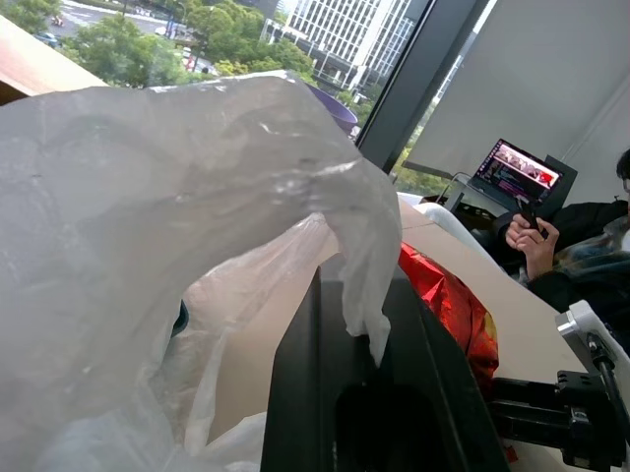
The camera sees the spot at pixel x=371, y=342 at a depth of 6.3cm.
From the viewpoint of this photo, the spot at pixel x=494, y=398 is 25.7cm away.
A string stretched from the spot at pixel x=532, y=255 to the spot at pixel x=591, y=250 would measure 14.4cm.
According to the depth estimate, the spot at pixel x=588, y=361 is 24.0cm from the camera.
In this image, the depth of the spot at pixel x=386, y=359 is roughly 6.1cm.
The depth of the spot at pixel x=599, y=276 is 89.5cm.
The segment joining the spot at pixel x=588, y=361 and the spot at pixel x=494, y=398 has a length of 6.2cm.
